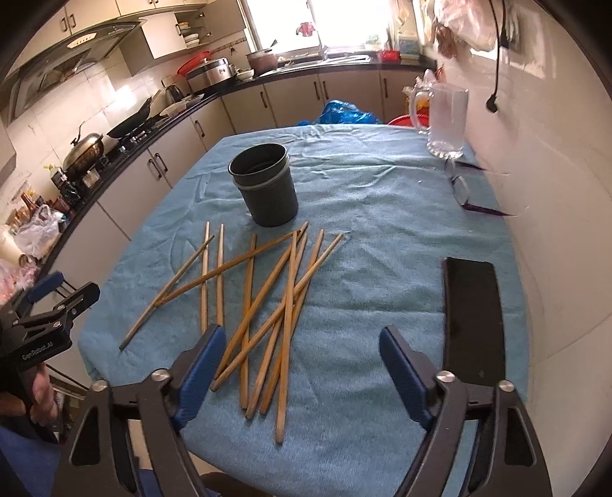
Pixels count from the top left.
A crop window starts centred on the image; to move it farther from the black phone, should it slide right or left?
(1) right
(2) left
2

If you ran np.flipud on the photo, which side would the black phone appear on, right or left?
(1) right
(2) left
1

